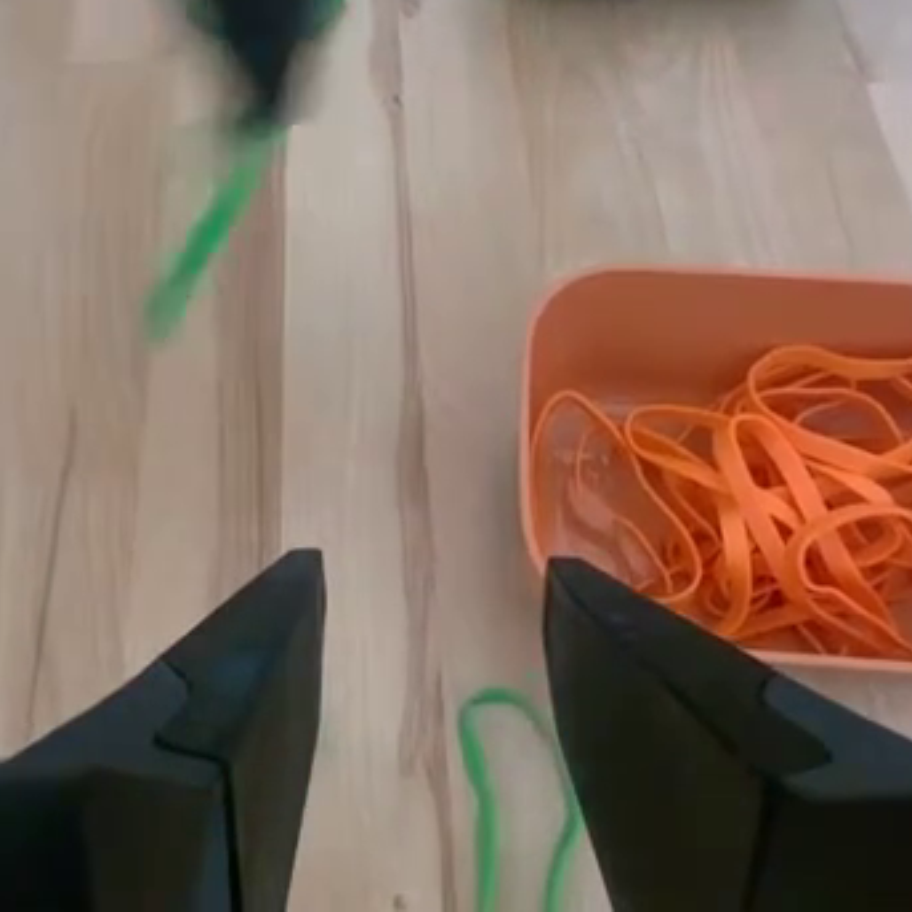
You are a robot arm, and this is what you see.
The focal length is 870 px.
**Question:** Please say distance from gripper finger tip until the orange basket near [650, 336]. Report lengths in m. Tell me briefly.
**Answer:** The separation between the fingertips and the orange basket near [650, 336] measures 0.172 metres.

